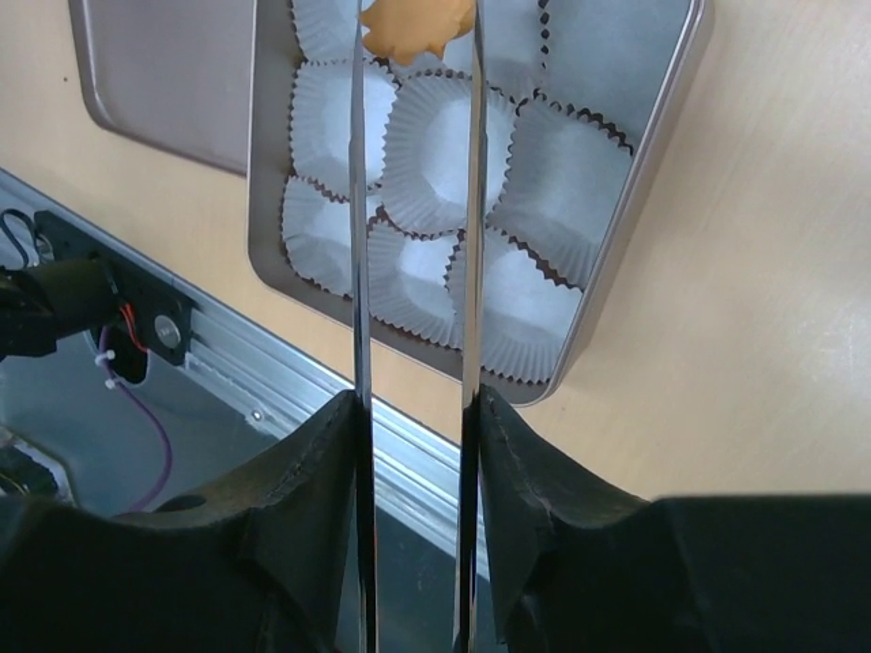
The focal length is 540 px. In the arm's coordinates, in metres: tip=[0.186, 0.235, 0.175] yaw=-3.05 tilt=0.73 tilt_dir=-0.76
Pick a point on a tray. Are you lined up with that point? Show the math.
Tray: pixel (276, 48)
Going straight down, the gripper lands at: (568, 289)
Gap right in the image: about -0.137 m
Gap up in the image: about 0.111 m
Image right, in the arm's axes = (cos(yaw), sin(yaw)) = (cos(-3.05), sin(-3.05)) = (-0.996, -0.091)
Image up, in the arm's axes = (-sin(yaw), cos(yaw)) = (0.091, -0.996)
Move = gap right * image right + gap up * image up = -0.137 * (-0.996, -0.091) + 0.111 * (0.091, -0.996) = (0.147, -0.098) m
Goal = tip + move = (0.186, 0.235) + (0.147, -0.098) = (0.333, 0.137) m
Length of the move = sqrt(0.147^2 + (-0.098)^2) = 0.177 m
Lined up (within 0.02 m)? 0.177 >= 0.02, so no
